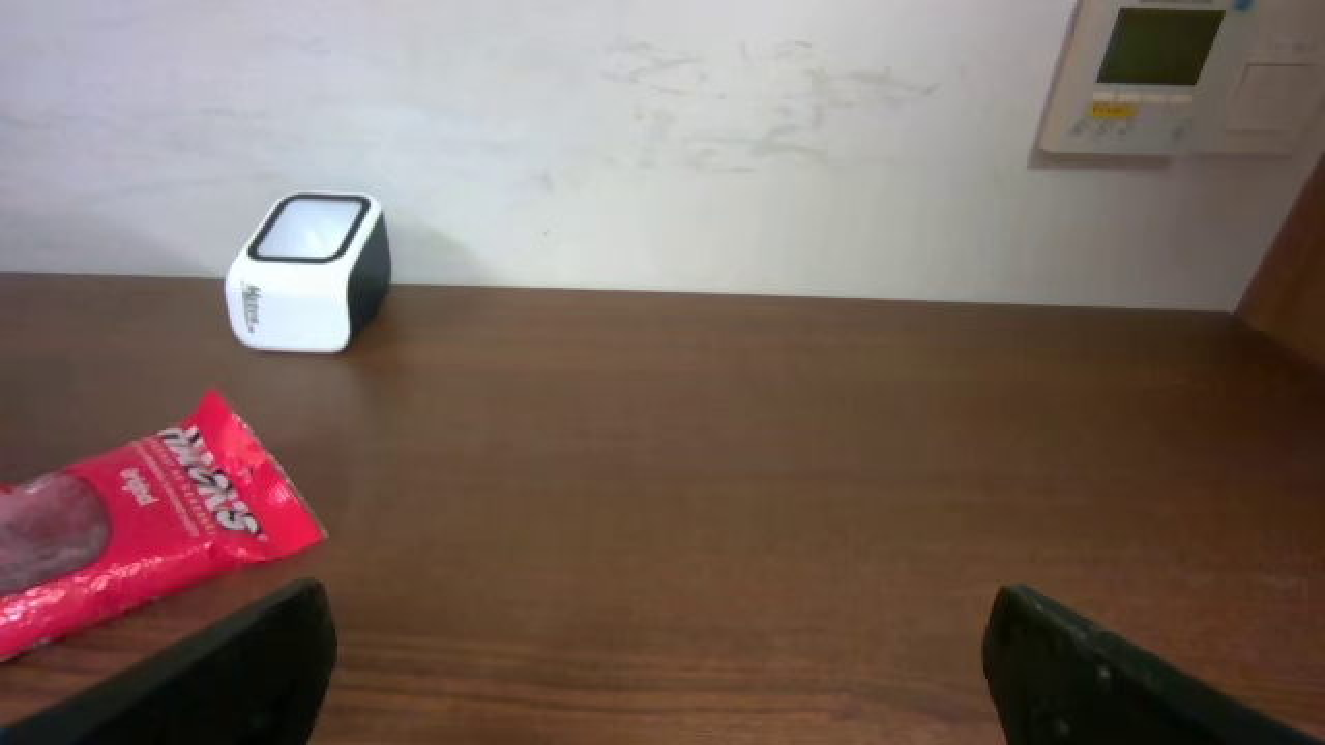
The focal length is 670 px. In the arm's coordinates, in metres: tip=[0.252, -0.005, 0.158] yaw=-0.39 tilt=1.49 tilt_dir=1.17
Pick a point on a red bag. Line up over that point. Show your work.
Red bag: at (181, 508)
Going straight down, the gripper lands: below the picture
Error right in the picture ≈ -0.219 m
Error up in the picture ≈ 0.174 m
Picture right, in the arm's axes = (cos(yaw), sin(yaw)) = (cos(-0.39), sin(-0.39)) = (0.925, -0.380)
Picture up, in the arm's axes = (-sin(yaw), cos(yaw)) = (0.380, 0.925)
Move = error right * picture right + error up * picture up = -0.219 * (0.925, -0.380) + 0.174 * (0.380, 0.925) = (-0.136, 0.244) m
Target = tip + move = (0.252, -0.005) + (-0.136, 0.244) = (0.116, 0.239) m
Distance to move = sqrt((-0.136)^2 + 0.244^2) = 0.279 m
Lined up before the move (within 0.02 m)? 0.279 >= 0.02, so no
